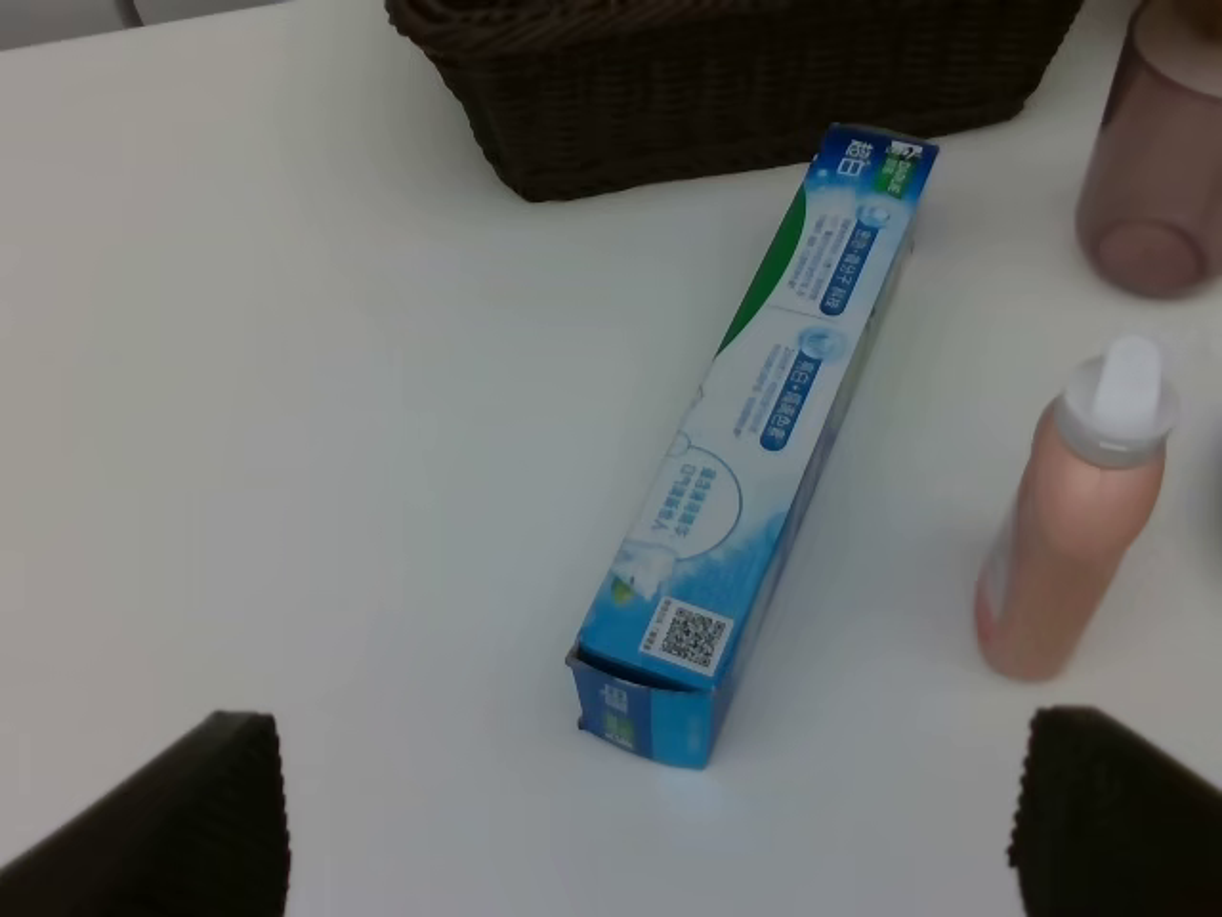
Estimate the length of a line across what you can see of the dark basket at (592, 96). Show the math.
Real size ≈ 23.8 cm
Edges: (461, 100), (1024, 100)
Size in the image = 1024 - 461 = 563 px
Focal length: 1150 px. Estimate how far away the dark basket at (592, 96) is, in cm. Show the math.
Depth = focal length × real size / size in the image = 1150 × 23.8 / 563 = 48.6 cm
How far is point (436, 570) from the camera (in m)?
0.396
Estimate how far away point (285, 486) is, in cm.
41.9
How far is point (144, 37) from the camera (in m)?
0.577
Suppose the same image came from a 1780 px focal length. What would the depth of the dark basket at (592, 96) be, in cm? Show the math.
Depth = focal length × real size / size in the image = 1780 × 23.8 / 563 = 75.2 cm
